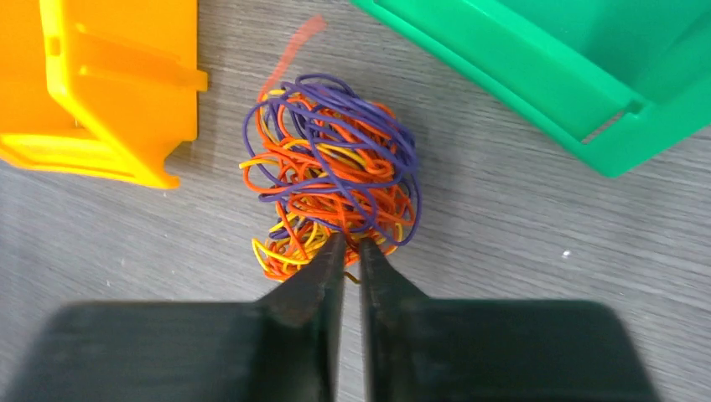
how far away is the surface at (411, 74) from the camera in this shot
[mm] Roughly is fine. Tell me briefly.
It's 166 millimetres away.
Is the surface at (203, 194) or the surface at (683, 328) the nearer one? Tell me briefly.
The surface at (683, 328) is nearer.
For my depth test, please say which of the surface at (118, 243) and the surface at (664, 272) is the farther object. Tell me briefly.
Looks like the surface at (118, 243).
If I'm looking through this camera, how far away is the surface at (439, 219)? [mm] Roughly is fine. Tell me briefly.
It's about 170 millimetres away.
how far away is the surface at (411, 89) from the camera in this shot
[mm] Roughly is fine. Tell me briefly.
Roughly 167 millimetres.
